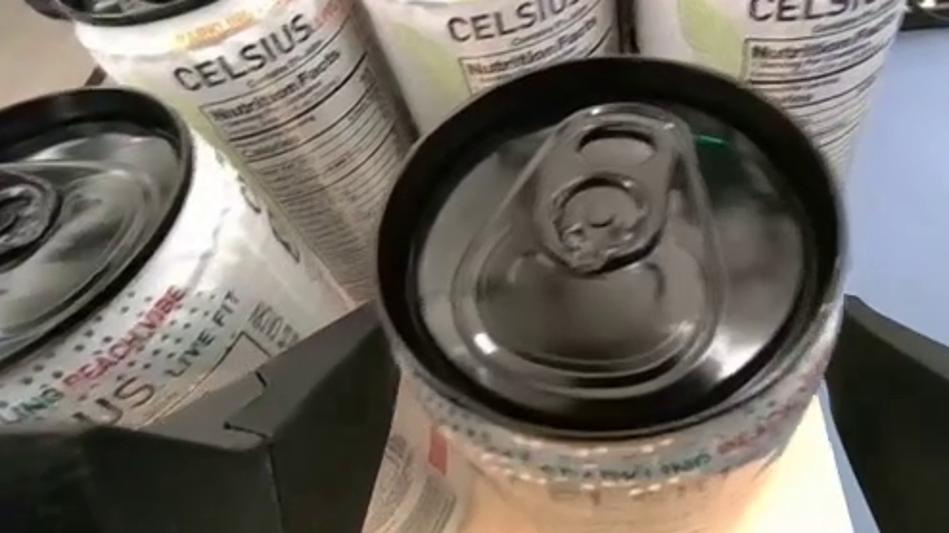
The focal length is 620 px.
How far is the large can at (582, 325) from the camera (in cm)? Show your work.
True size ≈ 6.8 cm
Endpoints: (495, 478), (725, 79)
Size in pixels = √((725 − 495)² + (478 − 79)²) = 461 px
Distance = focal length × true size / size in pixels = 620 × 6.8 / 461 = 9.1 cm
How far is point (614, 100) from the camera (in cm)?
10.4
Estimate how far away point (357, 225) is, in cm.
16.1
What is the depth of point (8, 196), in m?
0.087
